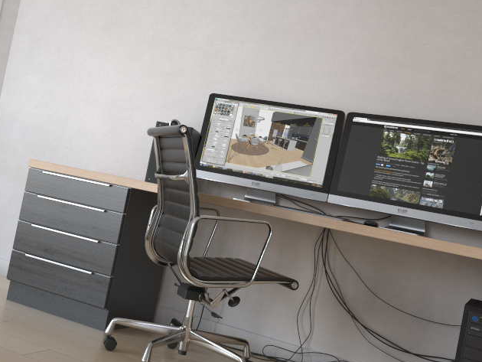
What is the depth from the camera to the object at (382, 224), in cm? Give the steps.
Opposite edges: (339, 217), (413, 229)
Physical size across the view ≈ 32.2 cm
Apparent size = √((413 − 339)² + (229 − 217)²) = 75 px
Focal length ≈ 680 px
Distance = focal length × physical size ÷ apparent size = 680 × 32.2 ÷ 75 = 291.9 cm
